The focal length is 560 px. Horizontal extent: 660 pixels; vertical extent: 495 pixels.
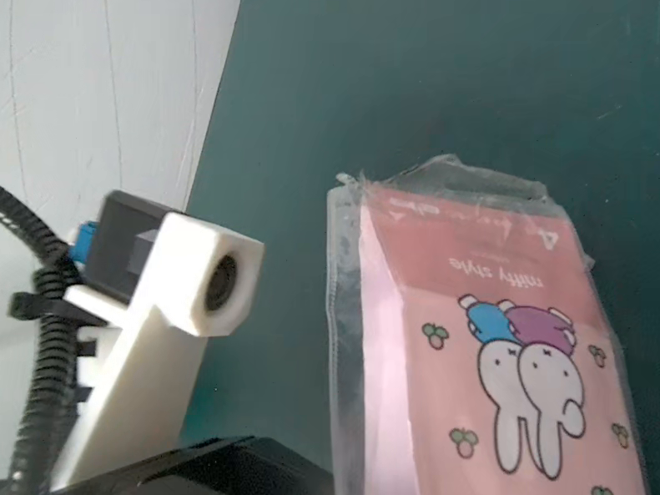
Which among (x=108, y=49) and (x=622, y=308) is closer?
(x=622, y=308)

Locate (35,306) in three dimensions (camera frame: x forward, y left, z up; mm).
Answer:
(169, 89, -17)

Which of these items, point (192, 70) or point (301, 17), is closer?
point (301, 17)

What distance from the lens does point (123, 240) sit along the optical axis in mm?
165

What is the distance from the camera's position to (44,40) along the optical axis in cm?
58.5

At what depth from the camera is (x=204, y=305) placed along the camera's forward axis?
0.160 meters

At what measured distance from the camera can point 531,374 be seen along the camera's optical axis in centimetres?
13.6

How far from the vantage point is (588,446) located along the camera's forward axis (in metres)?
0.135

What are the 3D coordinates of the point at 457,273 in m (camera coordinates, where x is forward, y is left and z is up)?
(0.140, -0.032, -0.006)

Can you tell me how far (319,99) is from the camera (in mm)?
418

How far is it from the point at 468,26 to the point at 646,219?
0.151m

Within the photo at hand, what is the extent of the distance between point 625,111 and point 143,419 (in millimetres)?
191

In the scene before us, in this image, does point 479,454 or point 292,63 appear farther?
point 292,63

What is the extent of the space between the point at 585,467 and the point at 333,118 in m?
0.295

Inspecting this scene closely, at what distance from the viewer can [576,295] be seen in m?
0.156

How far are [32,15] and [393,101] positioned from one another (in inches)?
17.23

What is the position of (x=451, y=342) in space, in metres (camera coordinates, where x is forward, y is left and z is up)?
(0.129, -0.028, -0.021)

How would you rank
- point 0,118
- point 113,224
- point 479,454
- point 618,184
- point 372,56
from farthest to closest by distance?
point 0,118
point 372,56
point 618,184
point 113,224
point 479,454

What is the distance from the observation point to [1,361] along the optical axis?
56.5 cm

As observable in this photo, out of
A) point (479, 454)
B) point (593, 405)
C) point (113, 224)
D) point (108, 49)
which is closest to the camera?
point (479, 454)

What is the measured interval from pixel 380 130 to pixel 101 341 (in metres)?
0.218

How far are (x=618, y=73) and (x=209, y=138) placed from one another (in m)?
0.477

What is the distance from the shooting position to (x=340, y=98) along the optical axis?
390 millimetres
